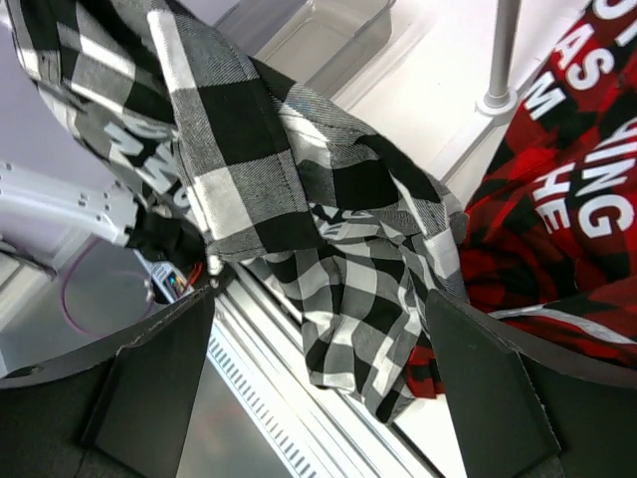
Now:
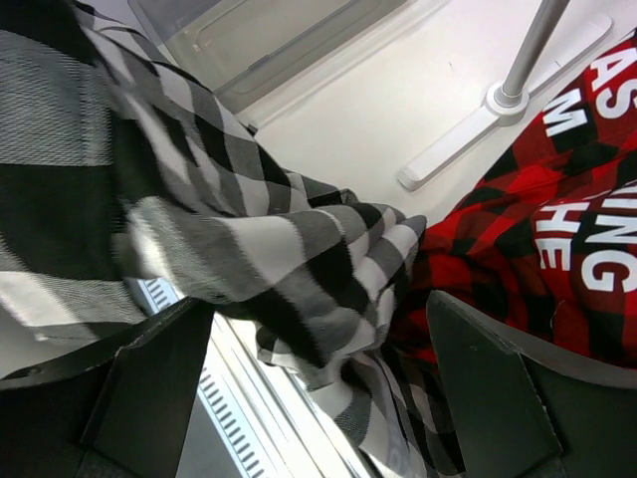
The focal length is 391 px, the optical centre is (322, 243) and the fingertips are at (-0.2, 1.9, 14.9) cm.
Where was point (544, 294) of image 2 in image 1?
[562, 258]
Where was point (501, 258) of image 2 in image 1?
[513, 237]
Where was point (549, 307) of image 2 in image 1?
[570, 269]
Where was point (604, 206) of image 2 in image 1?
[587, 161]
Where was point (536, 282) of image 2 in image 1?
[551, 249]
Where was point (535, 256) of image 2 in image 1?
[541, 224]
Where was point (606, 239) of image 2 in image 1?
[593, 188]
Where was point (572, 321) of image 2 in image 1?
[590, 274]
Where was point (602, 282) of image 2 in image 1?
[600, 227]
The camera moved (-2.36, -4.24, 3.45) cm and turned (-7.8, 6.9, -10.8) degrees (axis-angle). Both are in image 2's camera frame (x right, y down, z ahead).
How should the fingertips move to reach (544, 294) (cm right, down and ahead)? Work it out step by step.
In image 1: (562, 258)
Lens distortion: small
Corrected for the turn = (562, 258) rotated by (7.8, -6.9, 10.8) degrees = (499, 243)
Shift in y = 243 − 294 = -51 px
Pixels from centre = 243 − 243 = 0 px
Depth = (focal length × move down − pixels from centre × move ahead) ÷ shift = (391 × (-4.24) − 0 × 3.45) ÷ (-51) = (-1657.84 − 0) ÷ (-51) = -1657.84 ÷ (-51) = 32.5 cm
Right of the camera ≈ 18.7 cm
Down from the camera ≈ 4.3 cm
Offset = (right, down, depth) − fingertips = (18.7, 4.3, 32.5) − (-0.2, 1.9, 14.9) = (18.9, 2.4, 17.6) cm
Between the fingers? no
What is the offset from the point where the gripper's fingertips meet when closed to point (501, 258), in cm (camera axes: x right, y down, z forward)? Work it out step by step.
In image 1: (513, 237)
Lens distortion: small
Corrected for the turn = (513, 237) rotated by (7.8, -6.9, 10.8) degrees = (461, 215)
Shift in y = 215 − 258 = -43 px
Pixels from centre = 215 − 243 = -28 px
Depth = (focal length × move down − pixels from centre × move ahead) ÷ shift = (391 × (-4.24) − (-28) × 3.45) ÷ (-43) = (-1657.84 − (-96.6)) ÷ (-43) = -1561.24 ÷ (-43) = 36.3 cm
Right of the camera = (x − centre x) × depth ÷ focal length = (501 − 322) × 36.3 ÷ 391 = 16.6 cm
Down from the camera = (y − centre y) × depth ÷ focal length = (258 − 243) × 36.3 ÷ 391 = 1.4 cm
Offset = (right, down, depth) − fingertips = (16.6, 1.4, 36.3) − (-0.2, 1.9, 14.9) = (16.8, -0.5, 21.4) cm
Between the fingers? no
